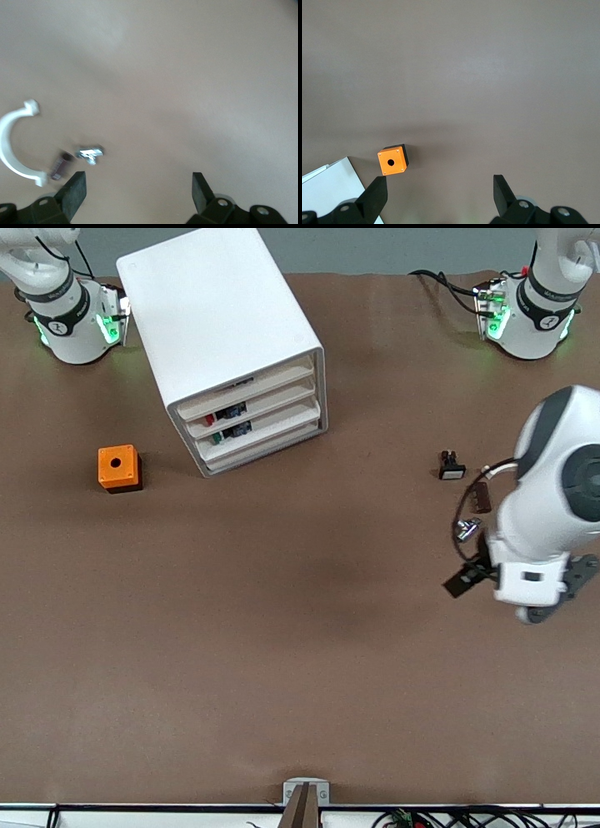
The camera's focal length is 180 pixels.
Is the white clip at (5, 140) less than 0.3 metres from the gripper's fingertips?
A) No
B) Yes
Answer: A)
